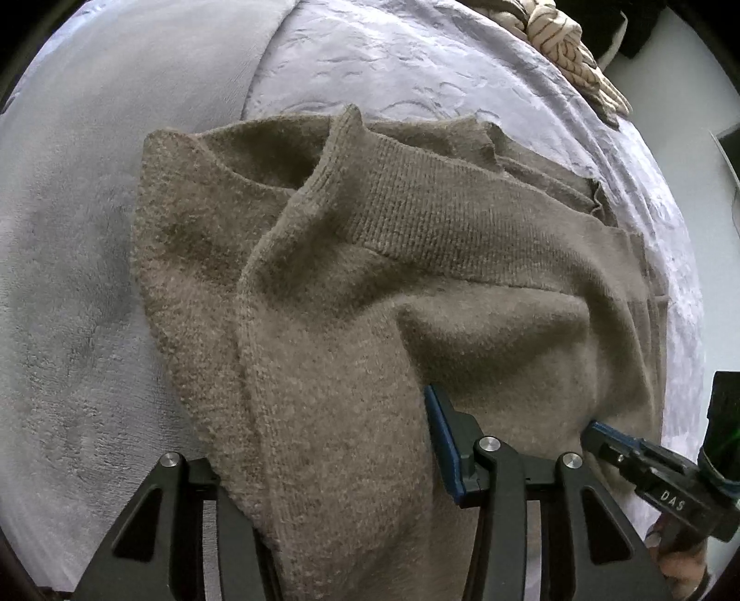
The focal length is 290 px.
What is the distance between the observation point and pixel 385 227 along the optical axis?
0.123 m

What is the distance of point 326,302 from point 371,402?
0.132 feet

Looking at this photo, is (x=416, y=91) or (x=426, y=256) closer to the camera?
(x=426, y=256)

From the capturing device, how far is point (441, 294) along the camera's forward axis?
0.126m

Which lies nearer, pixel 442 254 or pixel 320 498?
pixel 320 498

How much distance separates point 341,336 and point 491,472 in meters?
0.067

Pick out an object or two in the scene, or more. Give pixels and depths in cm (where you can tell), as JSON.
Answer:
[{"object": "ribbed band", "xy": [443, 208]}, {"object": "smoother grey fleece blanket", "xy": [93, 230]}, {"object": "cream striped cloth", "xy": [564, 41]}, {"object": "pale lavender blanket", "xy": [416, 60]}, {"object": "brownish knit sweater", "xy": [379, 287], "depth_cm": 11.8}]

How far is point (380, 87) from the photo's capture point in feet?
0.516

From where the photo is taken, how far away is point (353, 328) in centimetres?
10.5

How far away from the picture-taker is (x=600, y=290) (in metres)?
0.143

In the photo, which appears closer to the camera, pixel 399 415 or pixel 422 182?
pixel 399 415

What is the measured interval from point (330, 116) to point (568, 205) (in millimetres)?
190

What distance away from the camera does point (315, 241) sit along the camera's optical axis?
0.109 meters

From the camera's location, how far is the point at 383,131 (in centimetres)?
14.3

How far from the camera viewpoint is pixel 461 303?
0.407 ft

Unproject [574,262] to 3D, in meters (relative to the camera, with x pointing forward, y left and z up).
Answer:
(0.145, -0.128, 0.033)

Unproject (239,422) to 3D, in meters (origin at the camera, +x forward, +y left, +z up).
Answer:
(0.070, 0.037, -0.030)

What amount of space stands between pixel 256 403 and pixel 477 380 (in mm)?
94
